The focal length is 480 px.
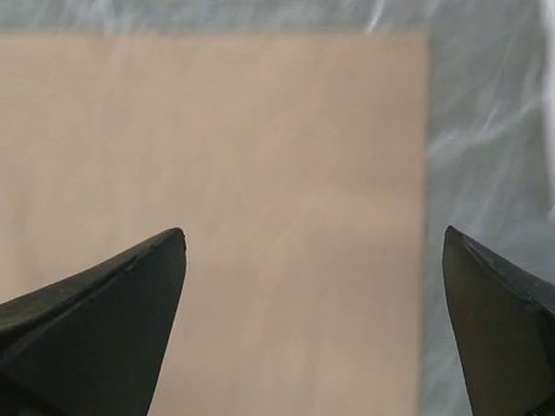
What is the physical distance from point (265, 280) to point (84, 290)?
226 millimetres

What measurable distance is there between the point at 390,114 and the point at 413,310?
133mm

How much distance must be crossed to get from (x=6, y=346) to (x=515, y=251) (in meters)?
0.315

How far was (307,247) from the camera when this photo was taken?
12.63 inches

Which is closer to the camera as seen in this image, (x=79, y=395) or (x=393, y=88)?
(x=79, y=395)

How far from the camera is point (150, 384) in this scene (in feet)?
0.422

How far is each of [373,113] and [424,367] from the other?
0.575 feet

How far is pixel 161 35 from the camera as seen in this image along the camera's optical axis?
1.056ft

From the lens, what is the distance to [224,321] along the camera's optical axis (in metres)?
0.324

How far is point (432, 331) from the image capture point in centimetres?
31.8

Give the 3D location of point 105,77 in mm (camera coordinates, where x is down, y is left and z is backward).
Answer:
(-87, 113, -324)

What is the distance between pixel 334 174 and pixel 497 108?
12.2 centimetres

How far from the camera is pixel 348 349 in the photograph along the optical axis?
32.1cm

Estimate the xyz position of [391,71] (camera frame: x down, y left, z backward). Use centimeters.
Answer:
(-9.3, -7.8, -31.6)

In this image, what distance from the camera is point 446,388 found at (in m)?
0.319

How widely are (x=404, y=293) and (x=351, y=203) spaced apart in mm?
71

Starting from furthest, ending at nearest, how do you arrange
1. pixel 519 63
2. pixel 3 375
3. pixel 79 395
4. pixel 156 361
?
1. pixel 519 63
2. pixel 156 361
3. pixel 79 395
4. pixel 3 375

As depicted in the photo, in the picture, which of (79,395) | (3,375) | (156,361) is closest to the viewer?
(3,375)

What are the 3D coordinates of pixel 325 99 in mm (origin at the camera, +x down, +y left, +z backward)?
(-73, -33, -318)

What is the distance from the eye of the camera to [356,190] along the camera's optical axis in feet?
1.046

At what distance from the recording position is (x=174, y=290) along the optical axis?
14.4cm

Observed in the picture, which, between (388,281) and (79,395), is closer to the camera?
(79,395)

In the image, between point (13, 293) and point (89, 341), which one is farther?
point (13, 293)
